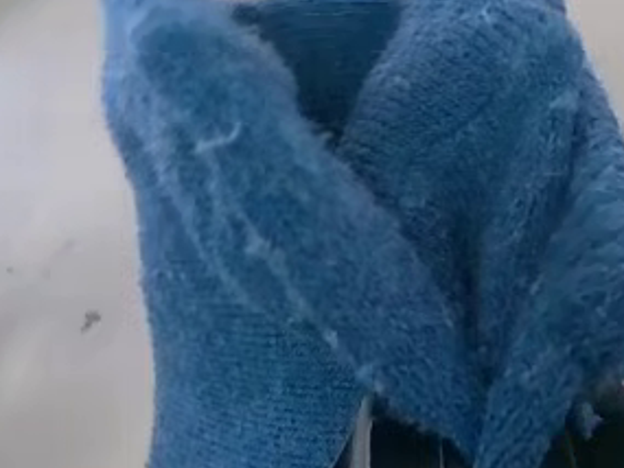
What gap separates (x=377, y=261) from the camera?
0.077 m

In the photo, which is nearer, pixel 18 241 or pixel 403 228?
pixel 403 228

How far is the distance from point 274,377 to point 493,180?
3.1 centimetres

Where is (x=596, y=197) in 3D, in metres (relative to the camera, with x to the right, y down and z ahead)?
(0.026, -0.003, 0.076)

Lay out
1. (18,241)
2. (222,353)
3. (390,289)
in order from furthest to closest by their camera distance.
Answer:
1. (18,241)
2. (222,353)
3. (390,289)

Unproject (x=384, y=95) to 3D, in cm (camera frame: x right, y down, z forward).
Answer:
(0.8, -1.5, 9.2)

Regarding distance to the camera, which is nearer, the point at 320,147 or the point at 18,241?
the point at 320,147

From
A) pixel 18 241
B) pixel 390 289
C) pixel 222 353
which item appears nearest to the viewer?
pixel 390 289

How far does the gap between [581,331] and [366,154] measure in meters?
0.033

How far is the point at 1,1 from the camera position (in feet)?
1.493

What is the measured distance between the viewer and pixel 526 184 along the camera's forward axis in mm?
81

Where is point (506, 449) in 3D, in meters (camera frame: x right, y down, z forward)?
(0.015, 0.017, 0.065)

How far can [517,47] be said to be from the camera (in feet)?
0.291

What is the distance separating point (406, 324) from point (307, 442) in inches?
0.93

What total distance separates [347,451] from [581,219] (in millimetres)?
29

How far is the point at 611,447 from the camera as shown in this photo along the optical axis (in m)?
0.067

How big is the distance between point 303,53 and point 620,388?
55mm

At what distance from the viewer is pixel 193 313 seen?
0.337ft

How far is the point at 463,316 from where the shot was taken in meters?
0.079

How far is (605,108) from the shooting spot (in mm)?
87

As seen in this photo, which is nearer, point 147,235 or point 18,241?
point 147,235

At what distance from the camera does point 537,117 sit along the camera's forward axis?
0.086 metres
